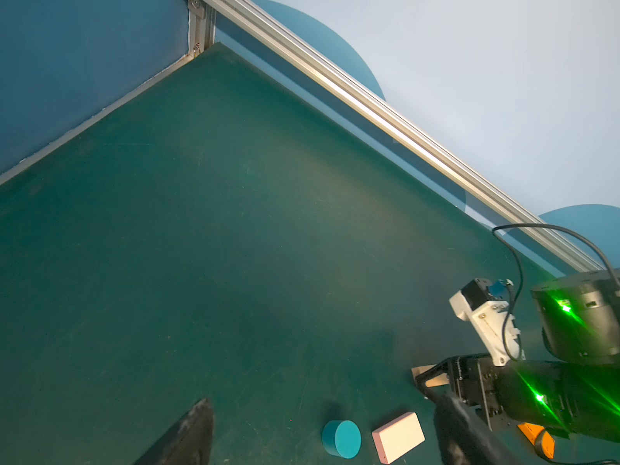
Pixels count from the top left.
How much distance separates the camera from pixel 546,411?
[A] 49 mm
[B] 196 mm
[C] 98 mm
B
Is pixel 374,137 or is pixel 358,278 the farther one from the camera?
[A] pixel 374,137
[B] pixel 358,278
A
Looking at this photo, would you say pixel 601,40 is nearer to the camera than pixel 500,315?
[A] Yes
[B] No
B
Estimate the distance between the camera and pixel 241,381.
[A] 482 mm
[B] 906 mm
[C] 256 mm
C
Pixel 590,34 — depth?
[A] 572 mm
[B] 365 mm
[C] 233 mm
[D] 896 mm
B
